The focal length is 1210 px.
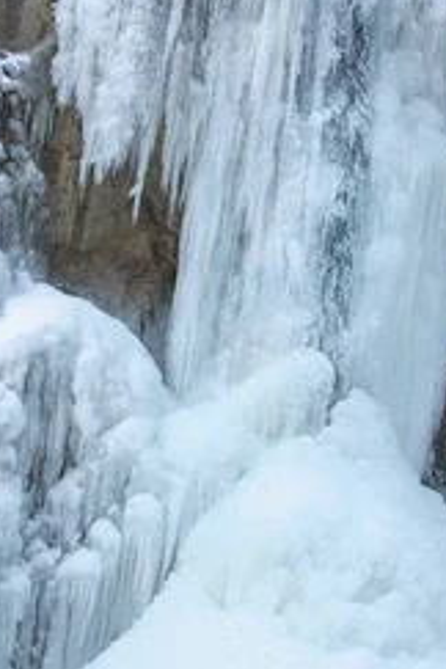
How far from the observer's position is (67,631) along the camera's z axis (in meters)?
7.46

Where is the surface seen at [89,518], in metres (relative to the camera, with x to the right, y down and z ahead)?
(-0.83, 1.14, 7.64)

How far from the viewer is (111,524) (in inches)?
300

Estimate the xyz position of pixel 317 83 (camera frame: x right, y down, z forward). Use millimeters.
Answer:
(682, -1801, 8562)

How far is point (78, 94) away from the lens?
8542mm

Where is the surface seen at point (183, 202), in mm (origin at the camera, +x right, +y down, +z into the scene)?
(-285, -947, 8590)

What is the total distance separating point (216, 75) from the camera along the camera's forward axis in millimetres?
8546

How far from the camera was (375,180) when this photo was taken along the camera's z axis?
8703 mm

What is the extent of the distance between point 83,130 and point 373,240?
2216mm

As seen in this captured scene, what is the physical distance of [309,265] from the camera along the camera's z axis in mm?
8433

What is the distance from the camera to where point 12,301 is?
805 centimetres

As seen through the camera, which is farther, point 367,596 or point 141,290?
point 141,290

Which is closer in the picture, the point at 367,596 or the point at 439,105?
the point at 367,596

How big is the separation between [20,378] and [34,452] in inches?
18.3

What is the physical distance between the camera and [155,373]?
321 inches

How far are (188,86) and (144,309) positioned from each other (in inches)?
64.9

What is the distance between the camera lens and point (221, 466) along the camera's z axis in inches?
307

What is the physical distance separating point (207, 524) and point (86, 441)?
920 millimetres

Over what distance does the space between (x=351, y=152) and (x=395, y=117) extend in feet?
1.84

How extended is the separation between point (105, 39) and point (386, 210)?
2364 millimetres
